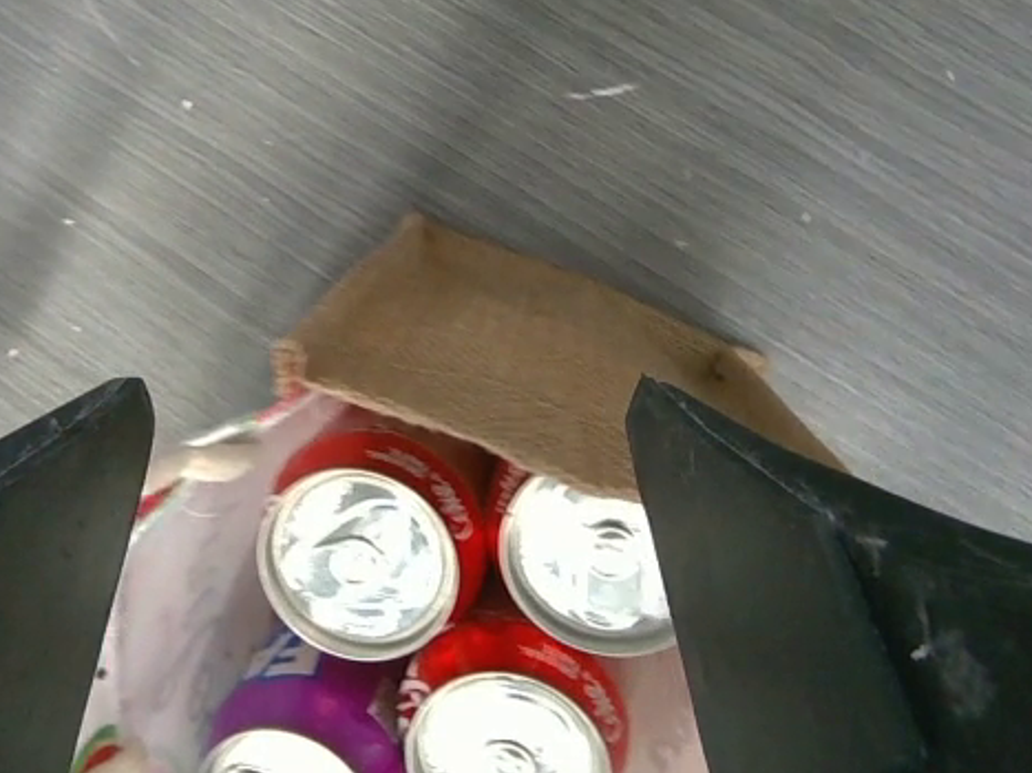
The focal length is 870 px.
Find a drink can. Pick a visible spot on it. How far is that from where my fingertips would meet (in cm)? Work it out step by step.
Where the fingertips would meet: at (386, 396), depth ≈ 14.9 cm
Drink can: at (370, 548), depth ≈ 23.0 cm
Forward = object depth - fingertip depth = 23.0 - 14.9 = 8.1 cm
Right of the fingertips ≈ -0.6 cm
Down from the fingertips ≈ 5.0 cm
Total distance = sqrt(forward^2 + right^2 + down^2) = sqrt(8.1^2 + (-0.6)^2 + 5.0^2) = 9.5 cm
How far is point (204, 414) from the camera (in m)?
0.362
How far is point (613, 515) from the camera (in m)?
0.213
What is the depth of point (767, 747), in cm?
9.3
